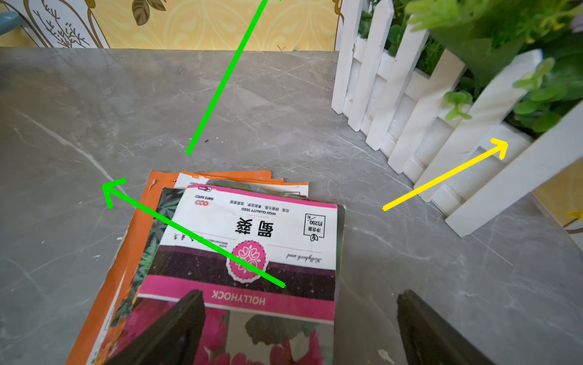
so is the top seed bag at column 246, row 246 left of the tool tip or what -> yes
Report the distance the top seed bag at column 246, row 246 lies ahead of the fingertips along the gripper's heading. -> about 46 mm
